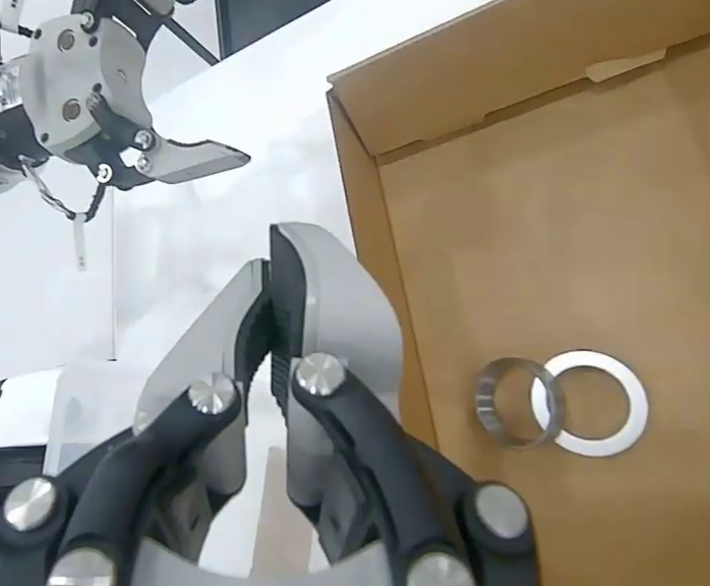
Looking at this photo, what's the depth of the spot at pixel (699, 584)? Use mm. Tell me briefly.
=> The distance from the camera to the spot at pixel (699, 584) is 250 millimeters.
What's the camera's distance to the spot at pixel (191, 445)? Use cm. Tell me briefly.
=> The spot at pixel (191, 445) has a depth from the camera of 7.8 centimeters.
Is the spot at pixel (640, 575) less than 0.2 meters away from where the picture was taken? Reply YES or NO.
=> NO.
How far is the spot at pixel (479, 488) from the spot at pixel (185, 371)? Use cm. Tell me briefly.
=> Straight-line distance, the spot at pixel (479, 488) to the spot at pixel (185, 371): 5.4 centimeters.
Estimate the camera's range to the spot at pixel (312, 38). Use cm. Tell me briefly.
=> The camera sees the spot at pixel (312, 38) at a depth of 38.4 centimeters.
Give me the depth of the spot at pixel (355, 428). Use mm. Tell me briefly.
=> The z-distance from the camera to the spot at pixel (355, 428) is 83 millimeters.
